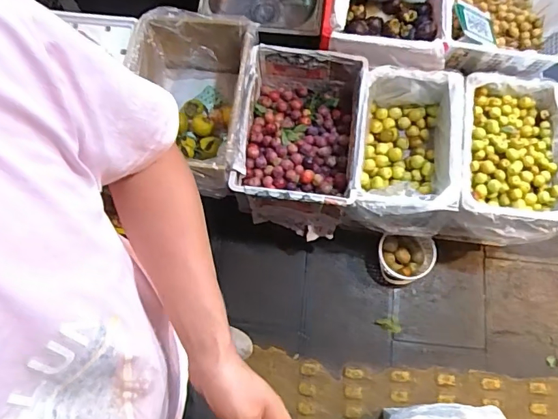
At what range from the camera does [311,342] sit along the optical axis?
154.5 cm

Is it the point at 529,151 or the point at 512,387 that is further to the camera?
the point at 512,387

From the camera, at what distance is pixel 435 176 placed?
4.793 ft

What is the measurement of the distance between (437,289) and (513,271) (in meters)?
0.27

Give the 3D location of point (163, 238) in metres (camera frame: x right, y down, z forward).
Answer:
(-0.116, 0.029, 0.460)

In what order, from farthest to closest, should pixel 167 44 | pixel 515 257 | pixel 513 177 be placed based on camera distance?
pixel 515 257, pixel 167 44, pixel 513 177

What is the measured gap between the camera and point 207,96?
1633mm

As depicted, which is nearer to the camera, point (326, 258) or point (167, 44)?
point (167, 44)

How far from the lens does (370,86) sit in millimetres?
1402

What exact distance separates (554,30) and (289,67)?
79.6 centimetres

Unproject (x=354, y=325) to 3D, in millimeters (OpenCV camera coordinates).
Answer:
(255, 395, 1556)

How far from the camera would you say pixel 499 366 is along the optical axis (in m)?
1.51

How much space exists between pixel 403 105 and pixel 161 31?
2.637ft

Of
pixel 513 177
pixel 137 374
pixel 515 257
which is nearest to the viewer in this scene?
pixel 137 374

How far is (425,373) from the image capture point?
1.50 m

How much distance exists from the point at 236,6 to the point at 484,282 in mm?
1431

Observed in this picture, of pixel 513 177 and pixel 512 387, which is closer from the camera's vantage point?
pixel 513 177

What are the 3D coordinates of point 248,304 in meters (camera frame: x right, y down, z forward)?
(-0.107, 0.328, 1.585)

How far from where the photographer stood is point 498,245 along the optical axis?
162.2 cm

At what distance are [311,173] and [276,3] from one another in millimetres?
832

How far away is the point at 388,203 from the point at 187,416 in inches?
33.08

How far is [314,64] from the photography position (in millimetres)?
1437

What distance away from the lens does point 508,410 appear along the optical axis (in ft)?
4.81
